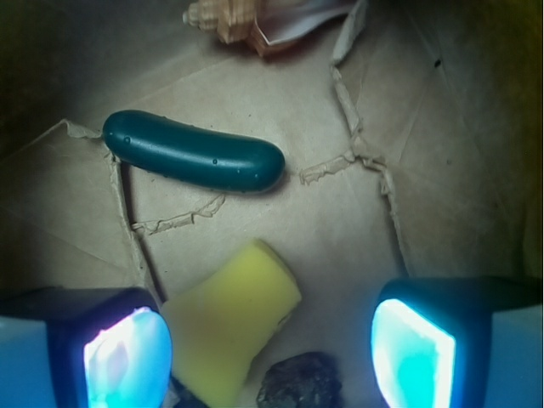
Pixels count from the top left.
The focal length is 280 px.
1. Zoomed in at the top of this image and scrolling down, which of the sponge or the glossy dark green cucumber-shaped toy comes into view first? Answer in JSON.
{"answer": "the glossy dark green cucumber-shaped toy"}
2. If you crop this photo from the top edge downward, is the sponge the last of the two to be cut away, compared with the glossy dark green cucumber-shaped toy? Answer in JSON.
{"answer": "yes"}
